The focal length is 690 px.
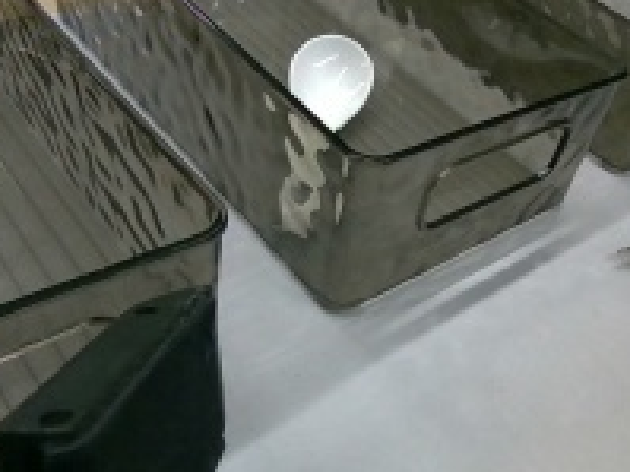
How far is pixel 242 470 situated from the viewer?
0.721 ft

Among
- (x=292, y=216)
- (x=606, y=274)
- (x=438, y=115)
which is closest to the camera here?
(x=292, y=216)

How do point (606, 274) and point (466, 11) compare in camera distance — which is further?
point (466, 11)

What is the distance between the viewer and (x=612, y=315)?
28.4 cm

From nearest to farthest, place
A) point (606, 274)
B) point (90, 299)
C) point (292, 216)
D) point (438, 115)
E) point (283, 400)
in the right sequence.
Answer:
point (90, 299), point (283, 400), point (292, 216), point (606, 274), point (438, 115)

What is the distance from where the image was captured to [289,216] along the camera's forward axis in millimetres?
265

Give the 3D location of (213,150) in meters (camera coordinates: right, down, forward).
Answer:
(-0.041, -0.035, 0.300)

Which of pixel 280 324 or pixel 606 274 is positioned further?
pixel 606 274

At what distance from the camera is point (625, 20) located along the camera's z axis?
325 millimetres

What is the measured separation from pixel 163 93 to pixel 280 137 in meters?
0.097

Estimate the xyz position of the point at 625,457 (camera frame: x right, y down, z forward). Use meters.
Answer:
(0.113, 0.081, 0.232)

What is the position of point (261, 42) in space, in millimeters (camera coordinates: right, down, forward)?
(-29, -111, 413)

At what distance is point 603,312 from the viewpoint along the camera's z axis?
28.6 centimetres

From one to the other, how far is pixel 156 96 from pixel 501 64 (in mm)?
168

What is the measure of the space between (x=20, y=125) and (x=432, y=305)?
19.8 cm

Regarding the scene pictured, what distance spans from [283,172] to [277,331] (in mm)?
59

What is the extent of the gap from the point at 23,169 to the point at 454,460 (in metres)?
0.211

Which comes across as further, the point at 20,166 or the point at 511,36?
the point at 511,36

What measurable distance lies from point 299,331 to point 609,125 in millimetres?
211

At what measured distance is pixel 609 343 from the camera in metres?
0.272

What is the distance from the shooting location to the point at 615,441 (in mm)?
237

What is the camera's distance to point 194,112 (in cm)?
30.2

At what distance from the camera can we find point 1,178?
302 mm
